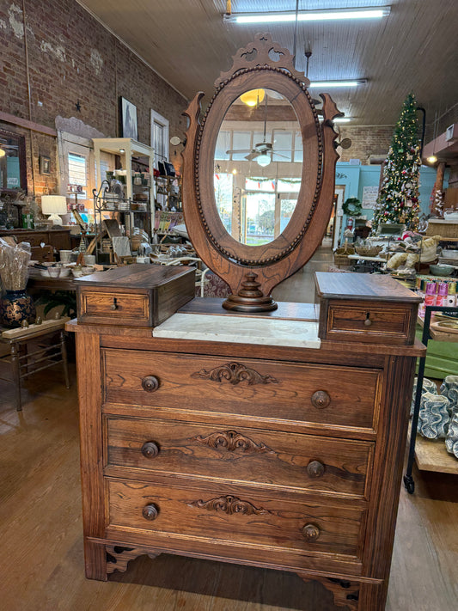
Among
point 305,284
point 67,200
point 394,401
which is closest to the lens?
point 394,401

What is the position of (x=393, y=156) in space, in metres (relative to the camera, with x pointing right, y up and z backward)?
(3.77, 3.42, -9.52)

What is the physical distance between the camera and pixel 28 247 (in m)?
3.41

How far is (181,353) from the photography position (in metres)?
1.36

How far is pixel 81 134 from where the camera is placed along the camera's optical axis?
6.77 meters

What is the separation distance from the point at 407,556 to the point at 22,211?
5585mm

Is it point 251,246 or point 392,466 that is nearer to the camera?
point 392,466

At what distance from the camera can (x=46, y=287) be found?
363cm

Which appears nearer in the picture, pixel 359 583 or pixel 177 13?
pixel 359 583

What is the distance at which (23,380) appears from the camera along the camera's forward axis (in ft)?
11.6

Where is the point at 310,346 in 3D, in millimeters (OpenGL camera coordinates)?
(250, -126, -1269)

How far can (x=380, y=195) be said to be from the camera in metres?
10.2

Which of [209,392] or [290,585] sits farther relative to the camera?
[290,585]

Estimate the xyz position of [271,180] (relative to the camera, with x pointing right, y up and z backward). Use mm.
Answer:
(159, 471, -1567)

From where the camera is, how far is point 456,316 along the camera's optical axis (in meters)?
2.31

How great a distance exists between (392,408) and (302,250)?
0.63 metres

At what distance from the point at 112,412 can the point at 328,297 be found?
834 mm

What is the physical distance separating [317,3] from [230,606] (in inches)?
297

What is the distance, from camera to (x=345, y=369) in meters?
1.28

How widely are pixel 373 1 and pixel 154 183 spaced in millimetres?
5341

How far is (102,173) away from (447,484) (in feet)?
23.4

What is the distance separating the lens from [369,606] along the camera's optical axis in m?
1.42

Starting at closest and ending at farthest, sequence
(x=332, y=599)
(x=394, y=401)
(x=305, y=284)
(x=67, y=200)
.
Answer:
(x=394, y=401) < (x=332, y=599) < (x=67, y=200) < (x=305, y=284)
